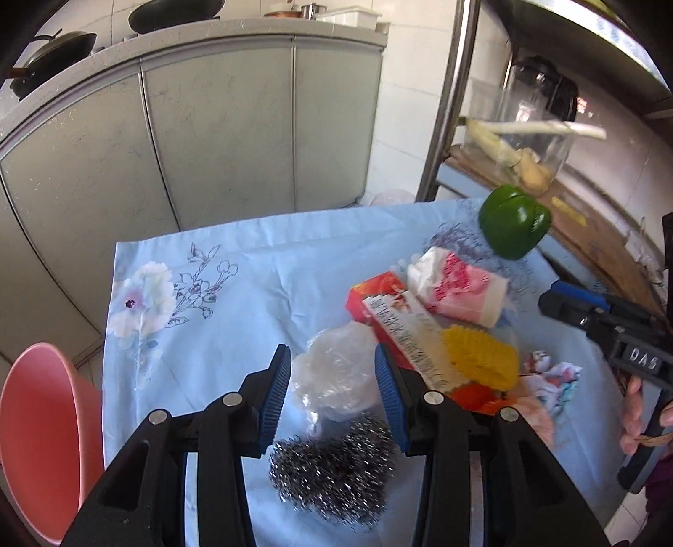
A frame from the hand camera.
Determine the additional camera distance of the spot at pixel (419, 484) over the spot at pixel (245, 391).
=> 0.041 m
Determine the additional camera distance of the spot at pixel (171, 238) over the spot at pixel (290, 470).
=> 0.131 m
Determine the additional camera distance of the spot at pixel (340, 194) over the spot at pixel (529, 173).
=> 0.669 m
